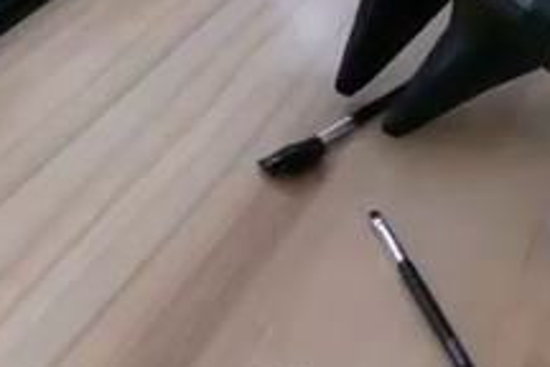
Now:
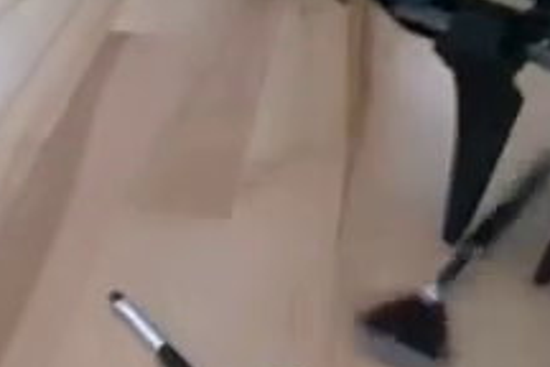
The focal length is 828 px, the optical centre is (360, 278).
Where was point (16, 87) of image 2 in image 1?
[332, 34]
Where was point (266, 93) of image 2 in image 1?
out of view
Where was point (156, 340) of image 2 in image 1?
[399, 256]
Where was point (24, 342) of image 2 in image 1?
[292, 242]
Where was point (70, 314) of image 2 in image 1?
[333, 224]
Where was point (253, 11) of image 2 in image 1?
out of view
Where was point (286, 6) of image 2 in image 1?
out of view
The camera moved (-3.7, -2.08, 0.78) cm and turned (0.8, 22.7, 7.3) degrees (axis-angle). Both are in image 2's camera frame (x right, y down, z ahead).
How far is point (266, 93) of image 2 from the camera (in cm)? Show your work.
Same point in image 1: out of view, so can't triangulate
Depth ≈ 41.6 cm
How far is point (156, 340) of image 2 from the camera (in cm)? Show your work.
Same point in image 1: (399, 256)
Lens distortion: small
With the camera's turn undone = (399, 256) rotated by (-0.8, -22.7, -7.3) degrees = (57, 284)
Shift in x = 57 - 156 = -99 px
Pixels from centre = 57 - 360 = -303 px
Depth = (focal length × move right - pixels from centre × move ahead) / shift = (828 × (-3.7) - (-303) × 0.78) / (-99) = (-3063.6 - (-236.34)) / (-99) = -2827.26 / (-99) = 28.6 cm
